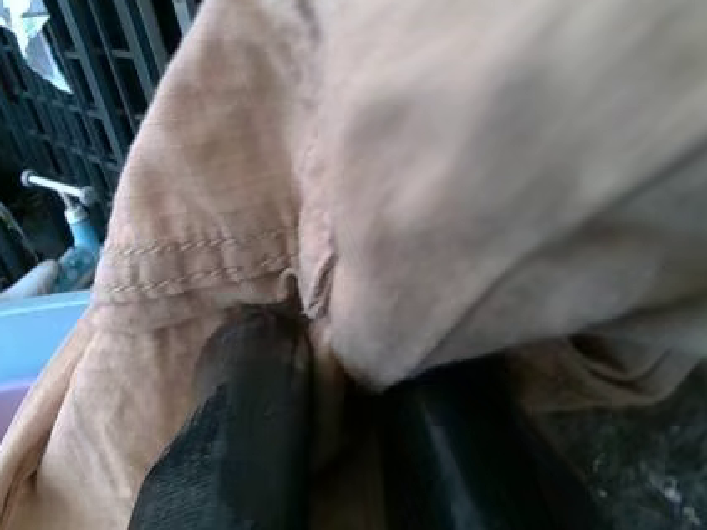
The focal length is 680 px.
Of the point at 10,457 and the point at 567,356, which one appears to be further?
the point at 10,457

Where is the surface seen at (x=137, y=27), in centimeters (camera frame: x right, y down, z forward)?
(-40.6, -44.7, 123.7)

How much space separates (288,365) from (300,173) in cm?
2.9

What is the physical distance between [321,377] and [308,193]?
0.024 meters

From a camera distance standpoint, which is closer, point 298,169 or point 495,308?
point 495,308

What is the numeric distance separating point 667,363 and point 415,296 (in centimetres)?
3.0

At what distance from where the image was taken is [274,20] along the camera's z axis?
88mm

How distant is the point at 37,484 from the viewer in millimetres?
112

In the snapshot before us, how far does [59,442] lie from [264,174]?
5.8 centimetres

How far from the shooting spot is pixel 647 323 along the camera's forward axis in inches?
2.73

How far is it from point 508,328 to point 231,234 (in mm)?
43

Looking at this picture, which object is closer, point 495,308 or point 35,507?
point 495,308

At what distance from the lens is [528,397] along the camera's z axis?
7.8cm

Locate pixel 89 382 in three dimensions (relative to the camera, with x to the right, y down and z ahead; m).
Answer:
(-0.042, 0.019, 0.103)

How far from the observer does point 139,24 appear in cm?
123.4

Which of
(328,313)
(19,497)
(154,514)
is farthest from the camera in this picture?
(19,497)

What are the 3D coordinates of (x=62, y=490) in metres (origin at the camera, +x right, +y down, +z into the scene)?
(-0.049, 0.038, 0.109)

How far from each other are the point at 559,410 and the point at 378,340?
0.027 metres

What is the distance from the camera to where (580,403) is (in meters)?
0.080

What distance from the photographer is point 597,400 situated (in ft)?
0.262

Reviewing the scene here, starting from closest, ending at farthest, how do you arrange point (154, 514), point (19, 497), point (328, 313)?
1. point (154, 514)
2. point (328, 313)
3. point (19, 497)

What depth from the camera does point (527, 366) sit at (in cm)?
7.5

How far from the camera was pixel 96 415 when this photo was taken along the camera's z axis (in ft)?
0.338
